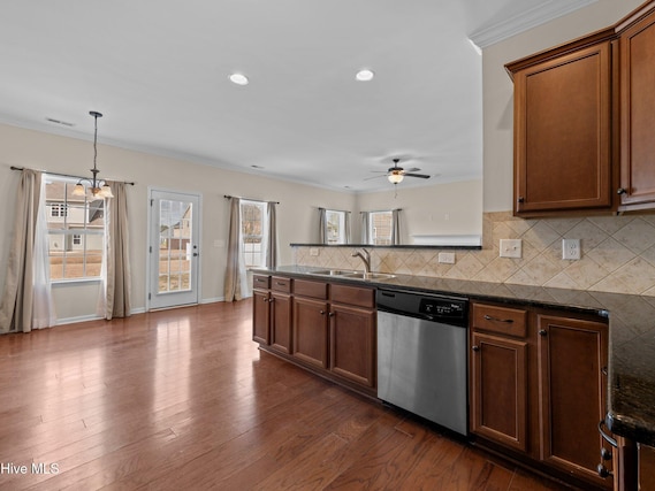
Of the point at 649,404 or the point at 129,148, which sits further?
the point at 129,148

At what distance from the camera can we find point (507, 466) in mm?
1706

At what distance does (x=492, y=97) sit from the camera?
2.30m

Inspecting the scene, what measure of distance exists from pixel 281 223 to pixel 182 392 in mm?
5107

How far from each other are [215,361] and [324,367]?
1.17 meters

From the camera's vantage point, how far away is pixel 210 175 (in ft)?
19.3

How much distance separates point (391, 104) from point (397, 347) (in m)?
2.70

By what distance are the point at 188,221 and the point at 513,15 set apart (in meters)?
5.29

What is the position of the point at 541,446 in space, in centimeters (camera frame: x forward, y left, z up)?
(159, -108, -102)

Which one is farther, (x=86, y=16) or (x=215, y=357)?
(x=215, y=357)

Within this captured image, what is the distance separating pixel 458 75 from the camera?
9.60 ft

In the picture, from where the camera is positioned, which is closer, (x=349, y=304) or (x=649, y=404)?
(x=649, y=404)

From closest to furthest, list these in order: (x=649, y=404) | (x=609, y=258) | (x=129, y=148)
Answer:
(x=649, y=404) < (x=609, y=258) < (x=129, y=148)

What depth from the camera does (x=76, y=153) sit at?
4.37 meters

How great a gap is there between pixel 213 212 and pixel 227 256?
0.91m

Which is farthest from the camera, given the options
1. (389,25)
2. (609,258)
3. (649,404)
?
(389,25)

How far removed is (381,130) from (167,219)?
12.7 ft

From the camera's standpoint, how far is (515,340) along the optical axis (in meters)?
1.66

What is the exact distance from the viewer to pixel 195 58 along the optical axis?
2.64 m

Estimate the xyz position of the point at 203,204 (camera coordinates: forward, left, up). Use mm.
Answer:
(5780, 2332, 775)

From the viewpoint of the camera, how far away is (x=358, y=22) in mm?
2243

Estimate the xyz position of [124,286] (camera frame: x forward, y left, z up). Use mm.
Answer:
(4708, 3107, -636)

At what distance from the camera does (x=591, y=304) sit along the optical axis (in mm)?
1514
